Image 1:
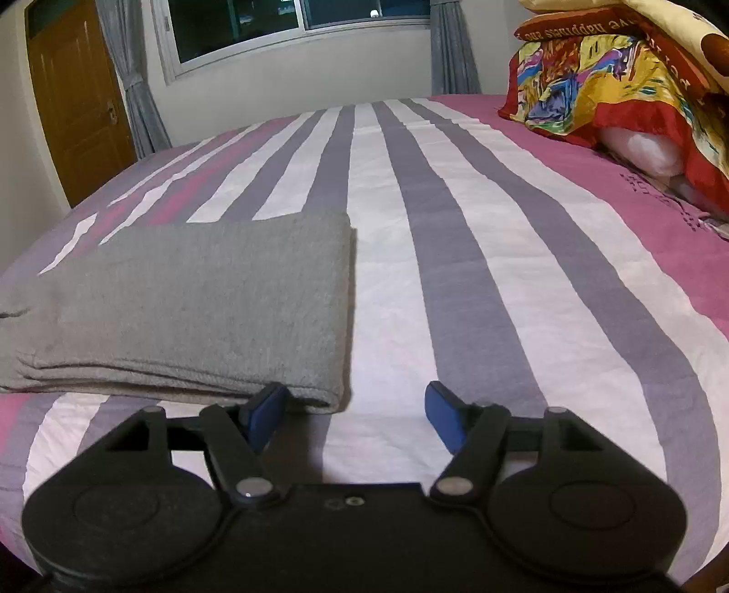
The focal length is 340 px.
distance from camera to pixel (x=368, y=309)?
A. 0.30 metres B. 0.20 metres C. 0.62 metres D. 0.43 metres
B. 0.20 metres
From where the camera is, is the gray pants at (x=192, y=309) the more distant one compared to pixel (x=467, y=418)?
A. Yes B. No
A. Yes
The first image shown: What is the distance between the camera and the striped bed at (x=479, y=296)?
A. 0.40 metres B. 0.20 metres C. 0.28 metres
B. 0.20 metres
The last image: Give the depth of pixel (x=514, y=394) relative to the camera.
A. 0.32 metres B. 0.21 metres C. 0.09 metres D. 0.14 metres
D. 0.14 metres
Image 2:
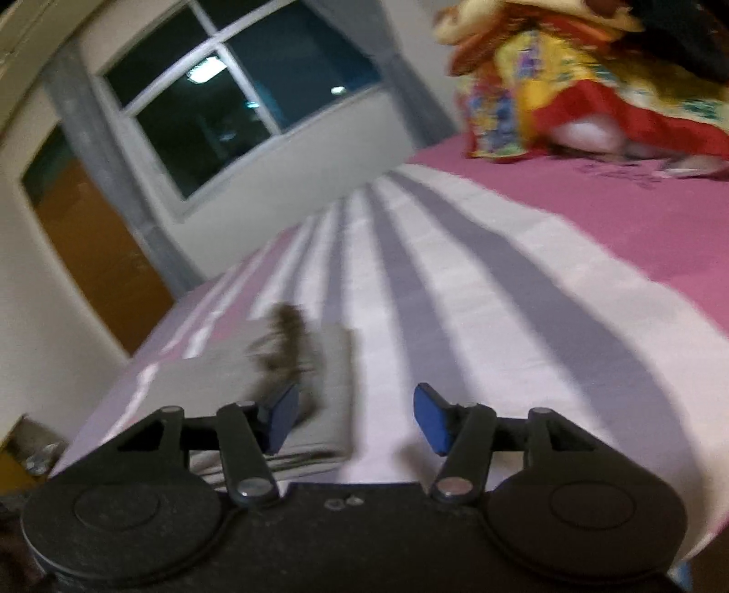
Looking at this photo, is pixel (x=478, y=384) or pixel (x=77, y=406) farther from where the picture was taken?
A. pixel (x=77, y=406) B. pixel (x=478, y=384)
A. pixel (x=77, y=406)
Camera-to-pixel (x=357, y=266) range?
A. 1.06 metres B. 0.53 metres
B. 0.53 metres
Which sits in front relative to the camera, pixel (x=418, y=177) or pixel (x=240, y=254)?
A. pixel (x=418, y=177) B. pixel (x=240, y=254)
A. pixel (x=418, y=177)
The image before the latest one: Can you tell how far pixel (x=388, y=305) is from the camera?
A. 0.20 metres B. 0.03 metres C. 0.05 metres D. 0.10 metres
A. 0.20 metres
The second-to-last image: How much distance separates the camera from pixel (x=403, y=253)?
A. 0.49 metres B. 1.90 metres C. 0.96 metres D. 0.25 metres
D. 0.25 metres
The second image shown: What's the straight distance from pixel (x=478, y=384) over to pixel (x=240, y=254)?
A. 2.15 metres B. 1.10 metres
A. 2.15 metres
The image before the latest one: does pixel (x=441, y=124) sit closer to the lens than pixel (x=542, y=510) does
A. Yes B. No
B. No
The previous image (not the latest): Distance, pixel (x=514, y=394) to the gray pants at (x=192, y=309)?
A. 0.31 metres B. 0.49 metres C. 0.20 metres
C. 0.20 metres
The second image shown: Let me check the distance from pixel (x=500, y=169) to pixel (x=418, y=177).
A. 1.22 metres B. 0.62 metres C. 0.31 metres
C. 0.31 metres
